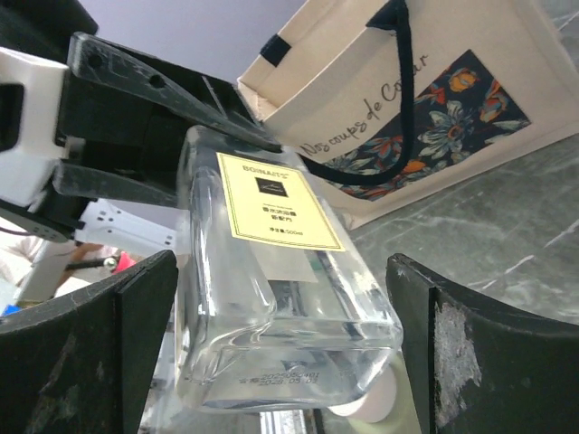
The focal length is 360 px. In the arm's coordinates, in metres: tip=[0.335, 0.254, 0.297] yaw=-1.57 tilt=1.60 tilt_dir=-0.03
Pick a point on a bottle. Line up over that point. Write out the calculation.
Bottle: at (286, 323)
Going straight down, the gripper lands at: (551, 392)
Offset right in the picture ~ 0.017 m, after correcting for the viewing angle (in raw pixels, the point is left of the landing spot)
Offset up in the picture ~ -0.041 m, after correcting for the viewing angle (in raw pixels, the point is above the landing spot)
Picture right, in the arm's axes = (cos(yaw), sin(yaw)) = (cos(-1.57), sin(-1.57)) = (0.001, -1.000)
Picture up, in the arm's axes = (-sin(yaw), cos(yaw)) = (1.000, 0.001)
Move = offset right * picture right + offset up * picture up = 0.017 * (0.001, -1.000) + (-0.041) * (1.000, 0.001) = (-0.041, -0.017) m
Target = tip + move = (0.335, 0.254) + (-0.041, -0.017) = (0.294, 0.237) m
Distance to move = sqrt((-0.041)**2 + (-0.017)**2) = 0.044 m
Lined up already (within 0.02 m)? 0.044 >= 0.02, so no
